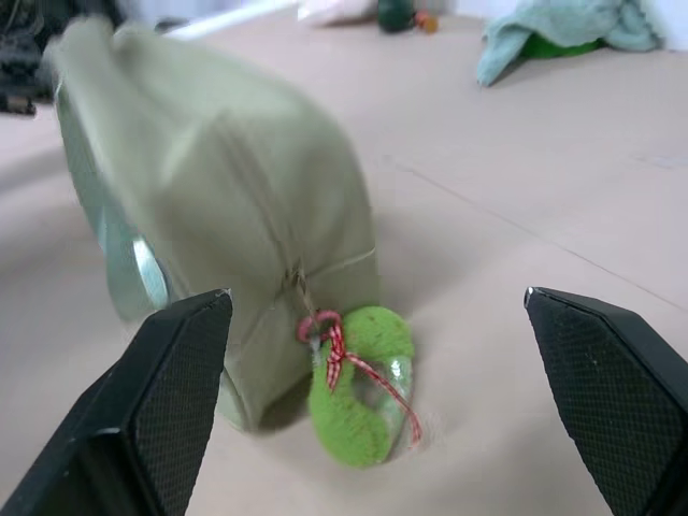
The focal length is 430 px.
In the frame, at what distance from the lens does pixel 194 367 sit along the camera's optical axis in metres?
0.076

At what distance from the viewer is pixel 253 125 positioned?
0.157m

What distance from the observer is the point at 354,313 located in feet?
0.681

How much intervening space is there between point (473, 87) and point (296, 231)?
378mm

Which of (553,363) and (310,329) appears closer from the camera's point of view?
(553,363)

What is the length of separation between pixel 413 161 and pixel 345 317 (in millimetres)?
214

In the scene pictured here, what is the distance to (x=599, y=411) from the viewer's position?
74 mm

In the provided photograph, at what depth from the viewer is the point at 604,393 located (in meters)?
0.073

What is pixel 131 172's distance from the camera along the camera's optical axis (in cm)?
14.1

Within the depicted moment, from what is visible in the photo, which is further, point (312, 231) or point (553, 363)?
point (312, 231)

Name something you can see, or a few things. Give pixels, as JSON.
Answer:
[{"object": "green plush keychain", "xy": [360, 399]}]

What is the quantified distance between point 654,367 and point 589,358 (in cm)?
1.3

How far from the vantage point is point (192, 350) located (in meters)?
0.076

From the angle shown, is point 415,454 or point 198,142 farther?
point 415,454

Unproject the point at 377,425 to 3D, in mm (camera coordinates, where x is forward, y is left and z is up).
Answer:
(183, -16, -72)

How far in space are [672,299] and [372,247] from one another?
0.171 m

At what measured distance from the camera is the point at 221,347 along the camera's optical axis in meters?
0.094

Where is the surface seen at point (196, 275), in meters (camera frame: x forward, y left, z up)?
(0.149, 0.050, -0.006)
